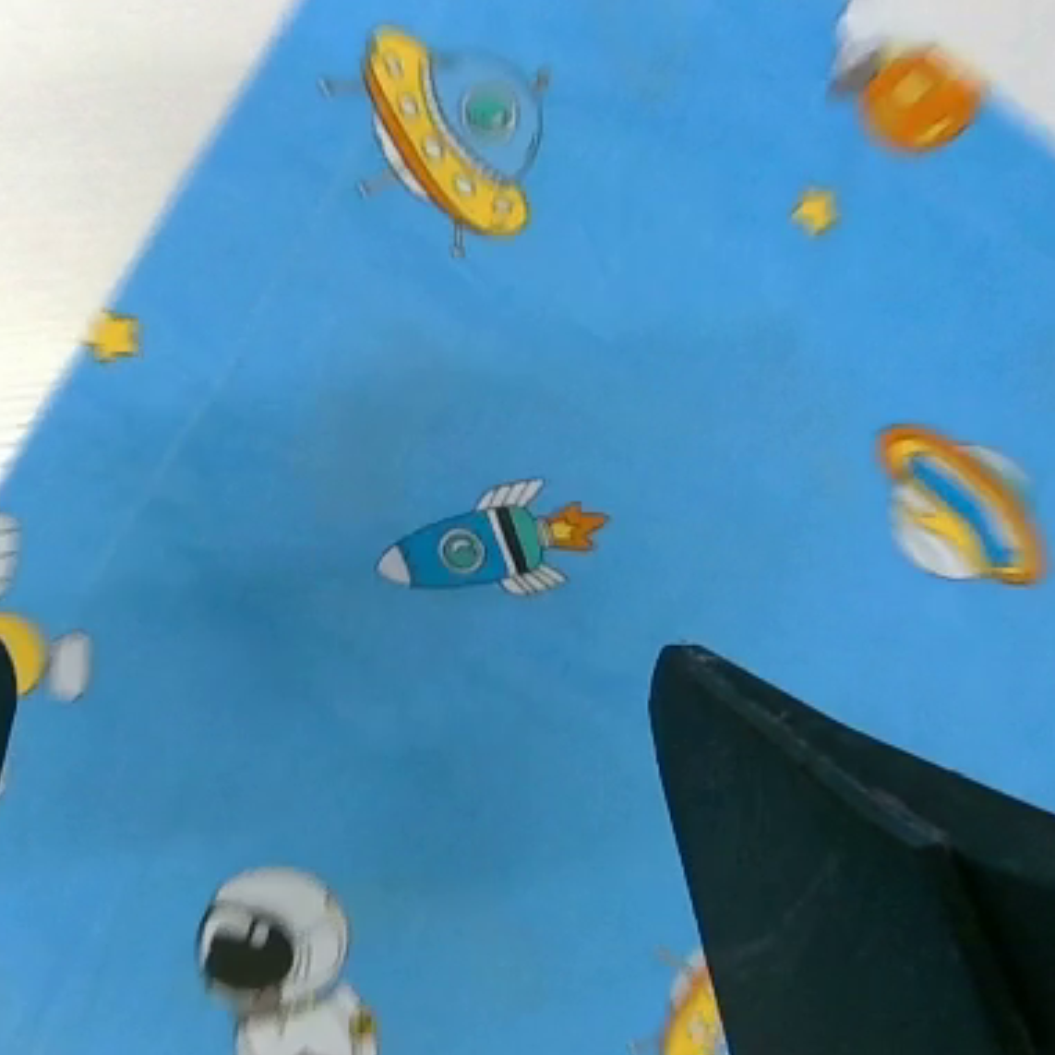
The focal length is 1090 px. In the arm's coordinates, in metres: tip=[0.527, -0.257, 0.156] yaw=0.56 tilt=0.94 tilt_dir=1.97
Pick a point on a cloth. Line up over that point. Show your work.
Cloth: pixel (605, 552)
Spot straight below the gripper: (249, 628)
Error right in the image: about 0.090 m
Error up in the image: about 0.019 m
Image right, in the arm's axes = (cos(yaw), sin(yaw)) = (cos(0.56), sin(0.56)) = (0.847, 0.531)
Image up, in the arm's axes = (-sin(yaw), cos(yaw)) = (-0.531, 0.847)
Move = error right * image right + error up * image up = 0.090 * (0.847, 0.531) + 0.019 * (-0.531, 0.847) = (0.066, 0.064) m
Target = tip + move = (0.527, -0.257) + (0.066, 0.064) = (0.593, -0.193) m
Length of the move = sqrt(0.066^2 + 0.064^2) = 0.092 m
Lined up to begin with (within 0.02 m)? 0.092 >= 0.02, so no
